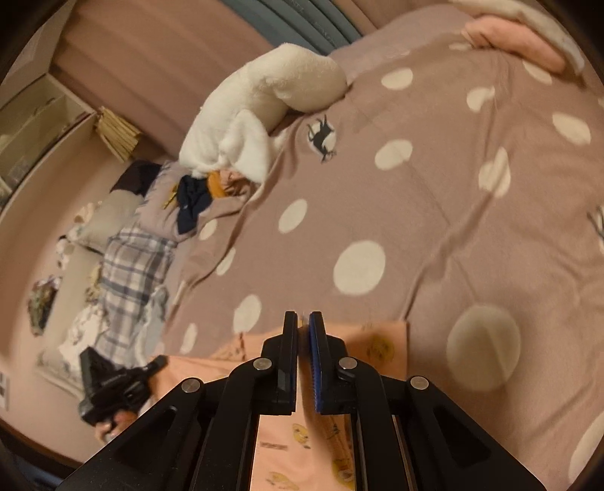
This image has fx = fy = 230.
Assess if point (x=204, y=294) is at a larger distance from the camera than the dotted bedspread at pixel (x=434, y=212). Yes
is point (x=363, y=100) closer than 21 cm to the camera No
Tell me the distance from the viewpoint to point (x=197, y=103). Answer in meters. It's about 1.052 m away.
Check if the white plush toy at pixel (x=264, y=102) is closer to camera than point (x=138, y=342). Yes
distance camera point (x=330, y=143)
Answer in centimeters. Maybe 41.6 cm.
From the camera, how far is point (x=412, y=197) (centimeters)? 25.4 cm, roughly.
